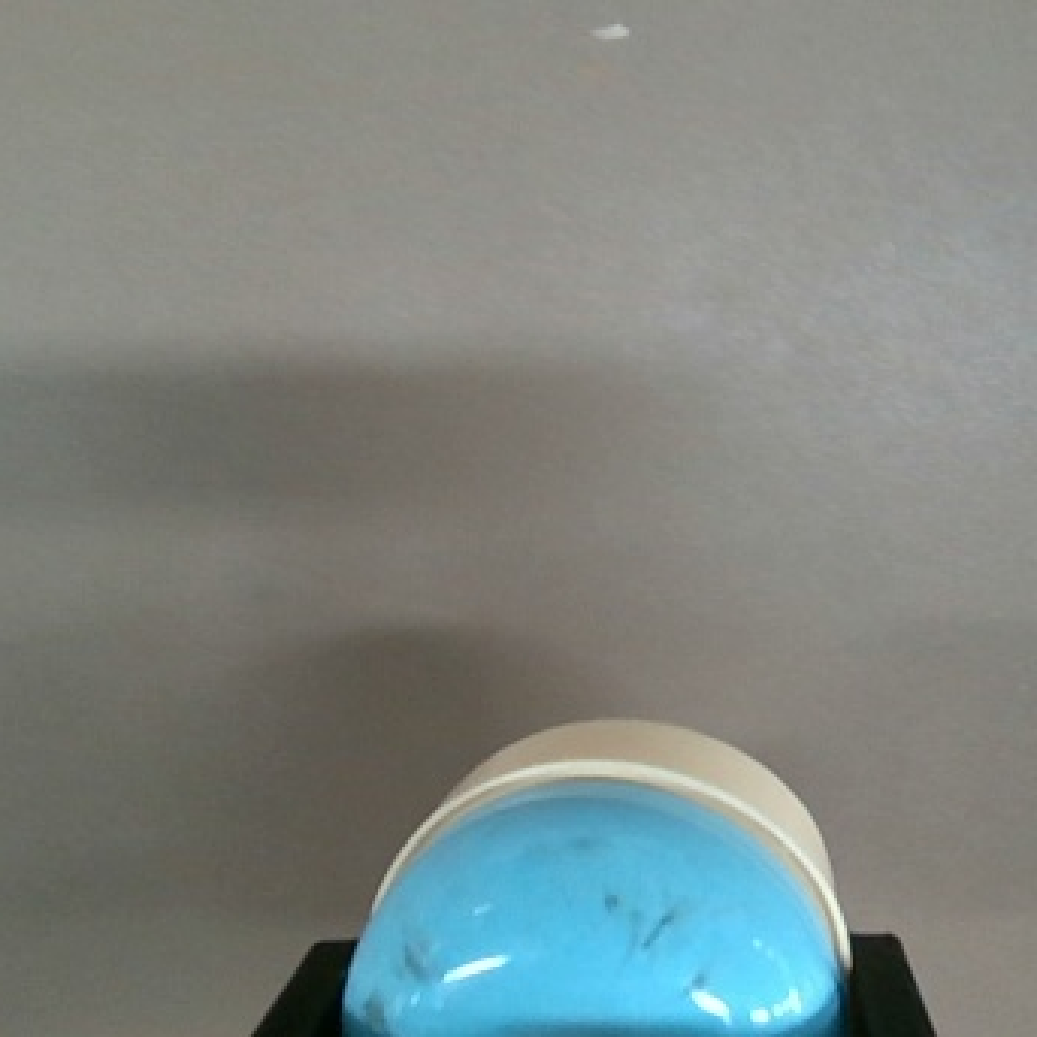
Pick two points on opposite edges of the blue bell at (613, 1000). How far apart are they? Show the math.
Real size ≈ 5.6 cm
Opposite edges: (343, 1000), (845, 1000)
Size in pixels = 845 - 343 = 502 px
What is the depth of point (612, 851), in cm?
12.3
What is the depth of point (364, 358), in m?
0.23
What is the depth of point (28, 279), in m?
0.22
